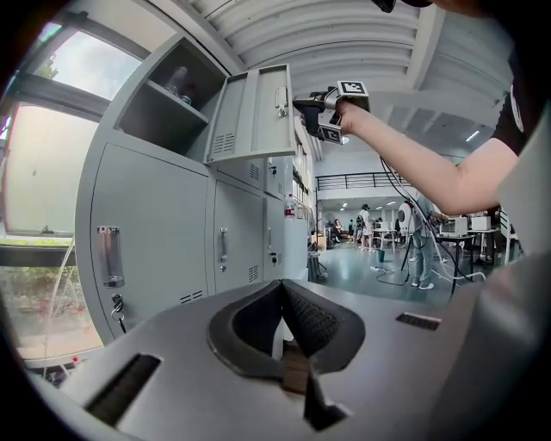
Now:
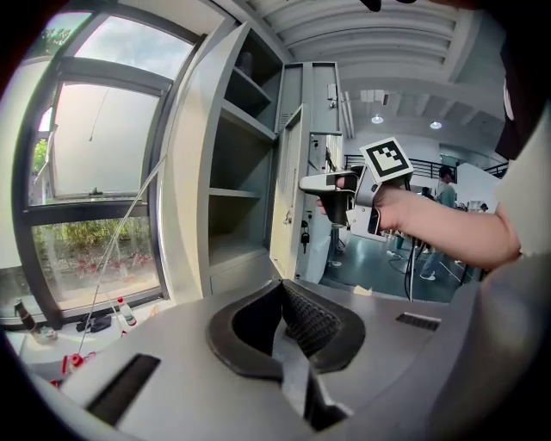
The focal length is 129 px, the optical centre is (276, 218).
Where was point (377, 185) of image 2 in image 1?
moved
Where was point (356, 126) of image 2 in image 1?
[324, 148]
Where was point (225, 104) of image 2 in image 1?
[115, 134]
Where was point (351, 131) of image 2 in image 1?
[320, 153]
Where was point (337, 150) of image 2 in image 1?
[307, 173]
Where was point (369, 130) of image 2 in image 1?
[337, 151]
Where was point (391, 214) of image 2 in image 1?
moved
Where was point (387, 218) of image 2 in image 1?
moved
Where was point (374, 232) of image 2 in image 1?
moved
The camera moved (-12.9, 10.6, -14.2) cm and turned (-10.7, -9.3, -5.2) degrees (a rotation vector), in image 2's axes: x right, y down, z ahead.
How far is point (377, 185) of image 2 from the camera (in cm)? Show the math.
In image 1: it moved, so can't triangulate
Depth ≈ 15.5 cm
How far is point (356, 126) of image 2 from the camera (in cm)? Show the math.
In image 1: (324, 148)
Lens distortion: too large to triangulate
Depth ≈ 463.5 cm
